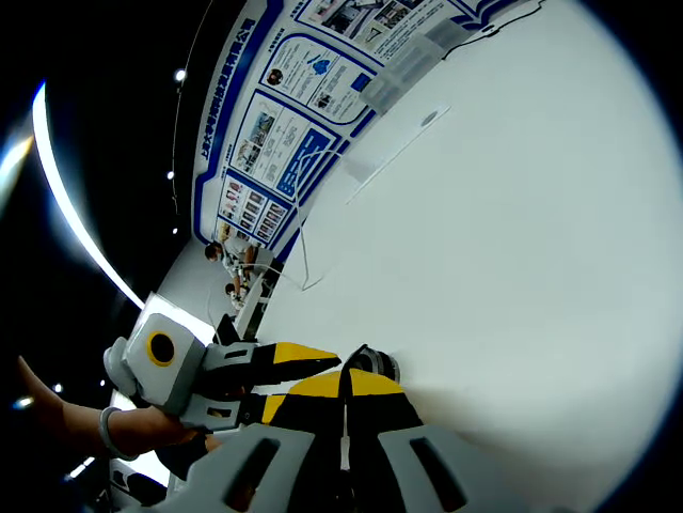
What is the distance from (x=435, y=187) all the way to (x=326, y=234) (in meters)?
0.326

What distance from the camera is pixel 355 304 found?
227 mm

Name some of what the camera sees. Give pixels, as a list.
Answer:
- black rubber ring (362, 354)

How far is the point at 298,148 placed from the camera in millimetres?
2139

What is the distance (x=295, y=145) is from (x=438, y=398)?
97.88 inches

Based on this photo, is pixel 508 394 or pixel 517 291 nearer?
pixel 508 394

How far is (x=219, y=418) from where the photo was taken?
111mm

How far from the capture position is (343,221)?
1.418 feet

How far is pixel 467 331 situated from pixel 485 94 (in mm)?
297

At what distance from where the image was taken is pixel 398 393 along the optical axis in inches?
3.24

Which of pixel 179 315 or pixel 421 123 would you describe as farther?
pixel 179 315

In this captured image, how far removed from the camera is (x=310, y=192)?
8.580ft

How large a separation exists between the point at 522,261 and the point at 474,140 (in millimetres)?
156

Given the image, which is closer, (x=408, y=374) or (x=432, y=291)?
(x=408, y=374)

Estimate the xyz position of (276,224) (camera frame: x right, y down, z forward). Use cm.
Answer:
(-100.3, -58.0, 316.7)

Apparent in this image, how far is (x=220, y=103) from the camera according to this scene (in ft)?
5.705

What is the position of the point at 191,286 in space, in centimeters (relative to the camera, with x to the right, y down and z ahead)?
(-295.9, 42.9, 360.6)

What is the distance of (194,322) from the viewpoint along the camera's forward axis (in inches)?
136.38
